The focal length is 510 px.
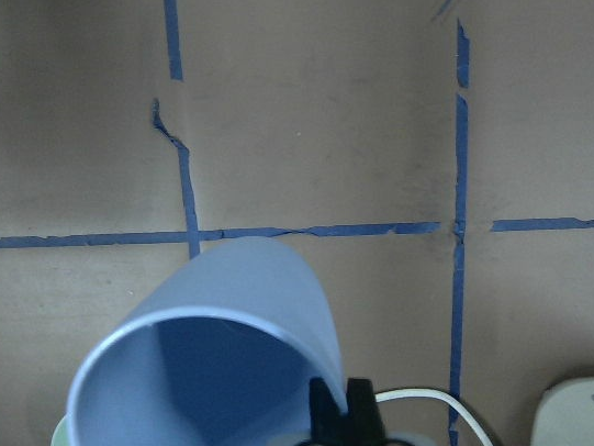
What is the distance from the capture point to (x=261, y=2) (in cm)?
40.5

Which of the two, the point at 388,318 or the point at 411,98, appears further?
the point at 388,318

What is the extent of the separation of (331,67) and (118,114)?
0.18 m

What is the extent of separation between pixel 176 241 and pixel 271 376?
0.27m

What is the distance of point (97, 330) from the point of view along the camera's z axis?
0.48m

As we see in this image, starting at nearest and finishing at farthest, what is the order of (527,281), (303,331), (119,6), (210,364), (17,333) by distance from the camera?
(303,331), (210,364), (119,6), (527,281), (17,333)

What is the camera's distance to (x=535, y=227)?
1.438ft

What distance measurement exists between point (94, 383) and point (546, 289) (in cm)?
41.3

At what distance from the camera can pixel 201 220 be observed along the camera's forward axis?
448 millimetres

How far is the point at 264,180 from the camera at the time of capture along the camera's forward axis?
17.24 inches

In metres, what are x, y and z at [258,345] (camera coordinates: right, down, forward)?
(-0.018, 0.056, 0.232)

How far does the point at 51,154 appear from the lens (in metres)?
0.44

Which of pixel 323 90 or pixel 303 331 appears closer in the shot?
pixel 303 331

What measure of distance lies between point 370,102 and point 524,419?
13.08 inches

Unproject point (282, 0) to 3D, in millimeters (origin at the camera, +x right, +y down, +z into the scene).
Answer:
(-11, -177, 404)

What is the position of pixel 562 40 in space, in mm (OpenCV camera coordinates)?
(214, -147, 403)

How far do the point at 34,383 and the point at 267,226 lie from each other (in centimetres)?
27.5

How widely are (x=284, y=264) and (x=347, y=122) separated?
0.798 ft

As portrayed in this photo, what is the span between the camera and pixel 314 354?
134 millimetres

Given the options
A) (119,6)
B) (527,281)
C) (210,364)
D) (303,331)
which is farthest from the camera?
(527,281)

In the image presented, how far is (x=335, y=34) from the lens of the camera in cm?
40.9

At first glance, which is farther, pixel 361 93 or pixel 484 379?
pixel 484 379

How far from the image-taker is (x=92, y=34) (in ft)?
1.36
